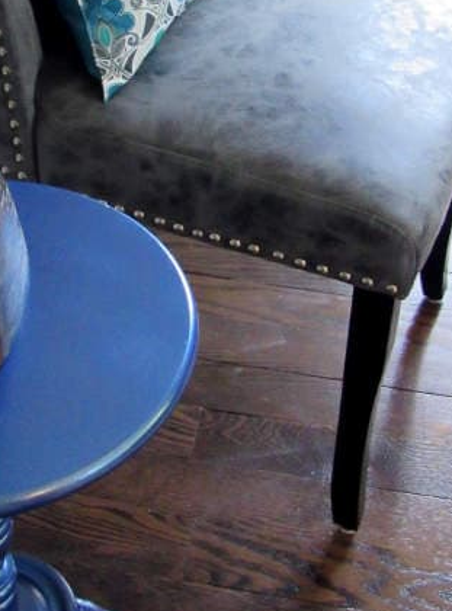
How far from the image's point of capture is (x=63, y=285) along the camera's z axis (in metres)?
0.94

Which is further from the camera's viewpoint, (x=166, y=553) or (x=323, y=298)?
(x=323, y=298)

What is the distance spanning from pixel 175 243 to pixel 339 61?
1.86 ft

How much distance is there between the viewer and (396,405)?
1.52m

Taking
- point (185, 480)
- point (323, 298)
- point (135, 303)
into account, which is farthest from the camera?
point (323, 298)

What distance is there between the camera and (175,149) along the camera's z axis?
1152mm

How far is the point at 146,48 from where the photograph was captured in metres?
1.20

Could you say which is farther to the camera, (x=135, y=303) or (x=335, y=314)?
(x=335, y=314)

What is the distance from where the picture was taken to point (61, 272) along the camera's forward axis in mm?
954

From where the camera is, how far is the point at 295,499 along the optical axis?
1.40 m

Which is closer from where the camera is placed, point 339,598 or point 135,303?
point 135,303

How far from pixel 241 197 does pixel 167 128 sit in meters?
0.10

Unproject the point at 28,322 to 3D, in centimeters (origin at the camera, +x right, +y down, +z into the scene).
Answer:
(-15, 1, 91)

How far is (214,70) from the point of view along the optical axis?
1215mm

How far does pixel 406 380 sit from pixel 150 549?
0.42 meters

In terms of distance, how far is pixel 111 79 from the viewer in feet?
3.86

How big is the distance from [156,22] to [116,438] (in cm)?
54

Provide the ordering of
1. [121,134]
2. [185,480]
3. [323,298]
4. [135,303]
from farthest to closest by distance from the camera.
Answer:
1. [323,298]
2. [185,480]
3. [121,134]
4. [135,303]

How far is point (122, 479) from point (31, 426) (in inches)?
22.9

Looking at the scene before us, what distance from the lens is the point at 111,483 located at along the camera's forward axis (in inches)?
55.2

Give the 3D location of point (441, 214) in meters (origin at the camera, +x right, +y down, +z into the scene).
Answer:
(0.22, -0.09, 1.16)

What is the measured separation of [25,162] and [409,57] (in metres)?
0.44

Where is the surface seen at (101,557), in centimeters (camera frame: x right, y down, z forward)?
(-14, 28, 133)
